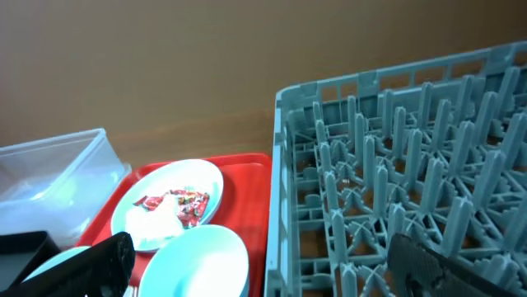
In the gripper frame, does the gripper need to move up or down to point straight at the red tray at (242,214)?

It's down in the gripper's frame.

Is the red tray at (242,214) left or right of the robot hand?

Should be left.

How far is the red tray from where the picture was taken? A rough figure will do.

Close to 39 cm.

